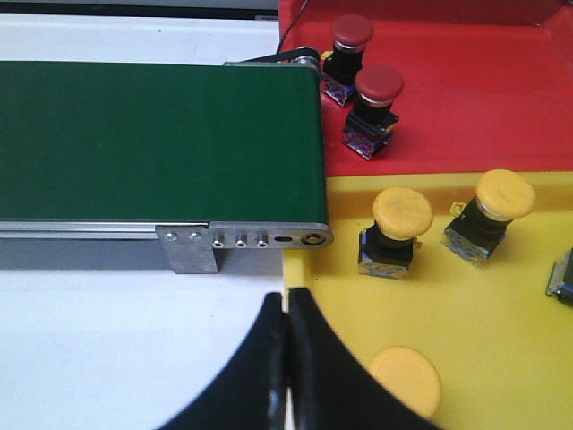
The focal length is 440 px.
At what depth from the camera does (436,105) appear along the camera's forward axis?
1.453 feet

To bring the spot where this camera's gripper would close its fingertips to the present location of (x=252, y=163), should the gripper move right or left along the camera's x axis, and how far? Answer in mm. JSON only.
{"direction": "left", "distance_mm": 25}

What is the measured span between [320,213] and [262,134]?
0.256 feet

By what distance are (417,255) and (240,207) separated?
0.152 m

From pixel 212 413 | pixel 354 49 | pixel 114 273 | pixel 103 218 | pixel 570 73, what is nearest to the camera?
pixel 212 413

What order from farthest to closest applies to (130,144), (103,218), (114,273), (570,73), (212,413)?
(570,73), (114,273), (130,144), (103,218), (212,413)

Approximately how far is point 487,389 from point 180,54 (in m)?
0.419

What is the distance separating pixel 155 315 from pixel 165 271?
3.4cm

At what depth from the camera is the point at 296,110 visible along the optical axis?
13.26 inches

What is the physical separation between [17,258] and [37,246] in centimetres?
1.6

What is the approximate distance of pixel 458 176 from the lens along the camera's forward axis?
354 millimetres

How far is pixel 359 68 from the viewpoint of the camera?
41.1 cm

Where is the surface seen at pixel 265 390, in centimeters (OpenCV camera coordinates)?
(-0.3, 2.9, 7.0)

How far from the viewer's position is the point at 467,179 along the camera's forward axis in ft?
1.157

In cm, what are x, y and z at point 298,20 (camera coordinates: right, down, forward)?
(1.7, -20.8, 50.1)

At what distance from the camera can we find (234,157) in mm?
310

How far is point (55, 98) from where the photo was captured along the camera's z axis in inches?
13.18

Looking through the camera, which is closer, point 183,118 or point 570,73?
point 183,118

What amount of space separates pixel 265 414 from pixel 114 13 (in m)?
0.547

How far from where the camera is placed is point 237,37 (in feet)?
1.630

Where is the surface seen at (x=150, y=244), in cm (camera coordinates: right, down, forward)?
(-10.5, 3.1, 35.1)

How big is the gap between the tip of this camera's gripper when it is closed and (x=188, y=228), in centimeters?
17.8

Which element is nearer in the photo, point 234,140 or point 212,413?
point 212,413

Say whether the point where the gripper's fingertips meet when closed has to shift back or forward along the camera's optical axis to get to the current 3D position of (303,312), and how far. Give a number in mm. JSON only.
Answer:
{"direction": "back", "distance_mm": 18}

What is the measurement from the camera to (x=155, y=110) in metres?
0.332

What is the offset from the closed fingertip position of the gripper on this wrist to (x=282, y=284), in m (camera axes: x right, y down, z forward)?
(-0.004, 0.029, 0.219)
